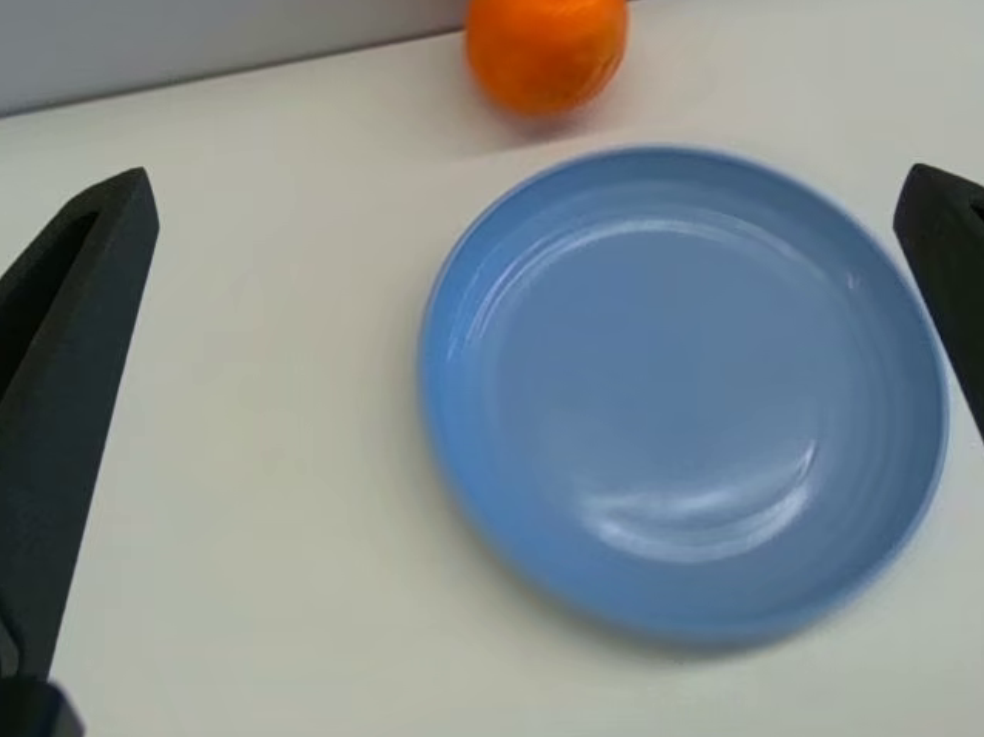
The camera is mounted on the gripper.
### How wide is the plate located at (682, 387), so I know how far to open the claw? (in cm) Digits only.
20.0

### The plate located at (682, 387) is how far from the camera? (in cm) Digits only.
40.0

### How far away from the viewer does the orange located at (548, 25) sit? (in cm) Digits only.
42.2

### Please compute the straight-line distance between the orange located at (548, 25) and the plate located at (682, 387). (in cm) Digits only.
16.1

